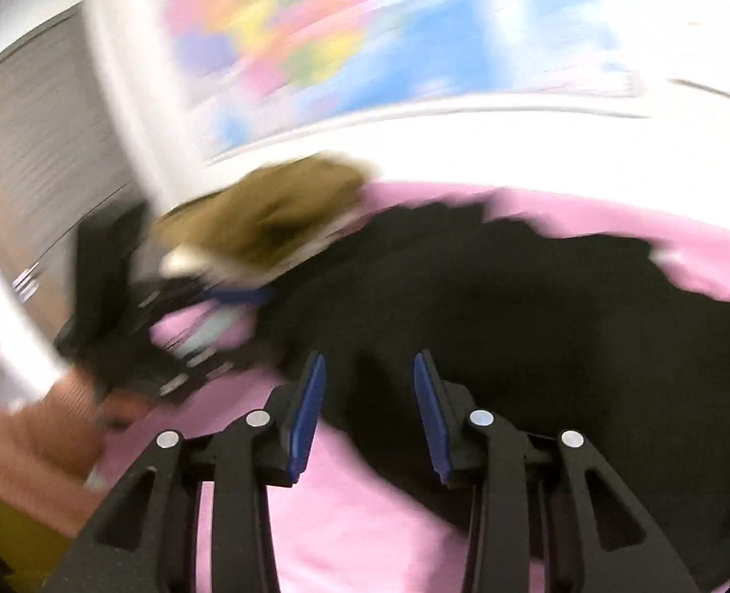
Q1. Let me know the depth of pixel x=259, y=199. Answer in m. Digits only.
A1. 0.325

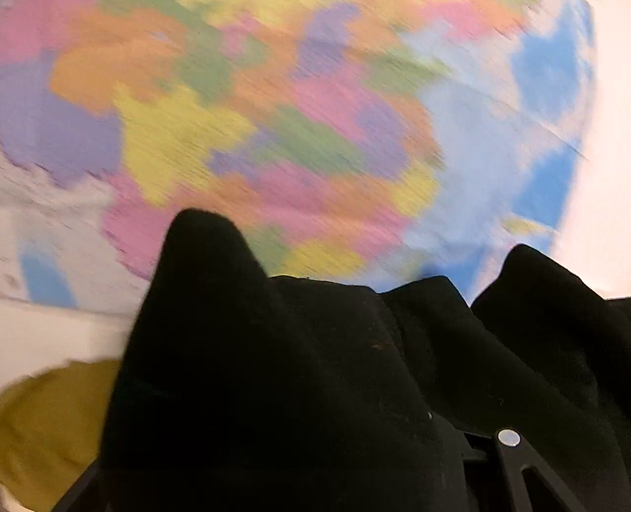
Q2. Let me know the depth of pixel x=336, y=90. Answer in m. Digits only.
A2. 0.255

